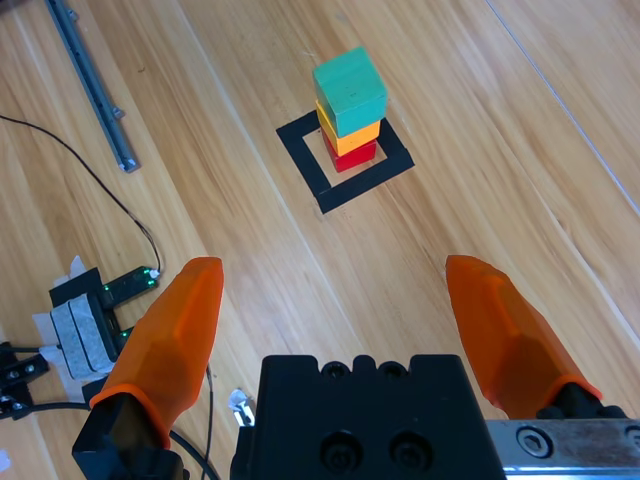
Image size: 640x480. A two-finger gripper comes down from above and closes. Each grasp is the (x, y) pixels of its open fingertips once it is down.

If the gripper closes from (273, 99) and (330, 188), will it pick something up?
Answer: No

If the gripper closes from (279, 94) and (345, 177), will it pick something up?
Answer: No

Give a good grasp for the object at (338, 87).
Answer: [[304, 127], [397, 82]]

